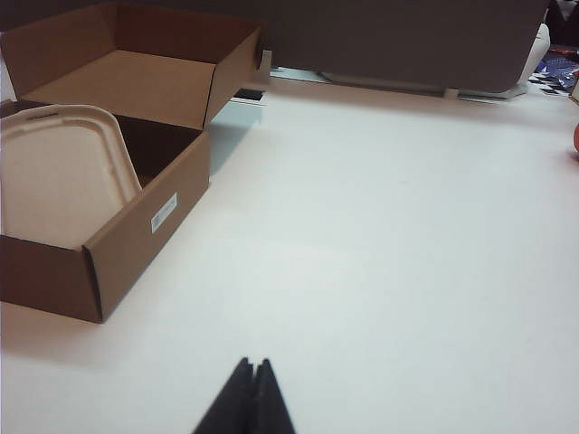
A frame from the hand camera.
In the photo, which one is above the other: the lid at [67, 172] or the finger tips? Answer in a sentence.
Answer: In the photo, the lid at [67, 172] is above the finger tips.
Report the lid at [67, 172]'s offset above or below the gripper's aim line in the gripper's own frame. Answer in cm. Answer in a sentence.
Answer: Go 6.5 cm down.
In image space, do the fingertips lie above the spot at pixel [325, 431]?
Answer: Yes.
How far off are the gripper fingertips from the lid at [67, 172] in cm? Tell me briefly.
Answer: Roughly 30.9 cm.
